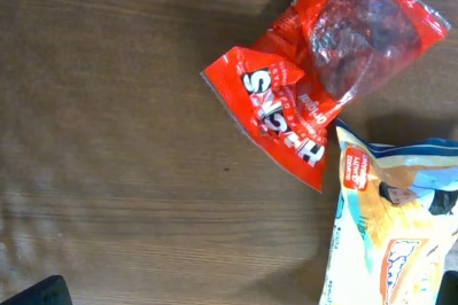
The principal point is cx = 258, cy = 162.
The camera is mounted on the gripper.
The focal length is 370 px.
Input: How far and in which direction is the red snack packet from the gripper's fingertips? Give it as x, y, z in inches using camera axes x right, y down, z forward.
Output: (2.6, -4.8, 5.8)
